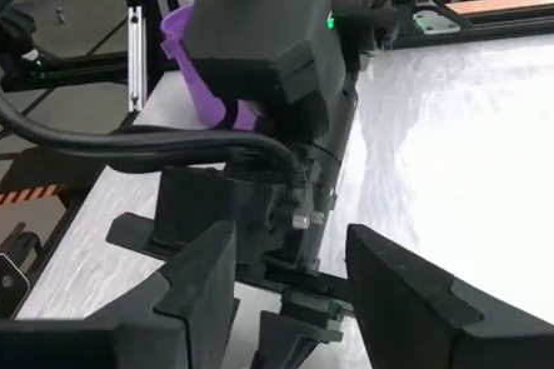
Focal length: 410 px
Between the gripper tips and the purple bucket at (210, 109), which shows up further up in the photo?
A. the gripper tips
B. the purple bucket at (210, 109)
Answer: B.
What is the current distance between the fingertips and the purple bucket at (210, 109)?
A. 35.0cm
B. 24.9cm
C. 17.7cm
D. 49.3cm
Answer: A.
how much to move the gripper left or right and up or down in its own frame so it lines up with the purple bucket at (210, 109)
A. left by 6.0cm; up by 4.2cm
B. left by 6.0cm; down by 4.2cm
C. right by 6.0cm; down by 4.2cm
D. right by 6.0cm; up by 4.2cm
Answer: B.
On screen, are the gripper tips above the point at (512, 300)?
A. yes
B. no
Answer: A.
